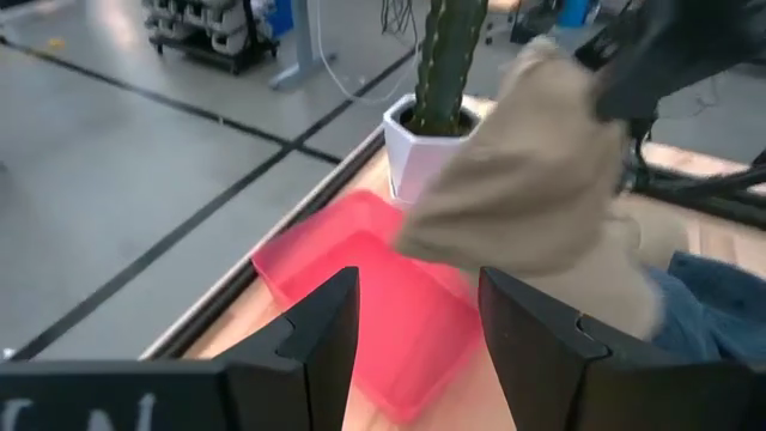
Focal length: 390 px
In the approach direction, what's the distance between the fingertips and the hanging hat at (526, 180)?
The gripper's remaining advance to be level with the hanging hat at (526, 180) is 110 millimetres.
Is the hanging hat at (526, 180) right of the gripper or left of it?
To grasp the hanging hat at (526, 180), the jaws have to slide right.
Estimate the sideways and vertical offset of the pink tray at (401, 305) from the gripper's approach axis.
The alignment correction needed for the pink tray at (401, 305) in the gripper's frame is 8 millimetres to the right and 216 millimetres down.
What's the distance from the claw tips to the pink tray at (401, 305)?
The Euclidean distance from the gripper fingertips to the pink tray at (401, 305) is 394 millimetres.
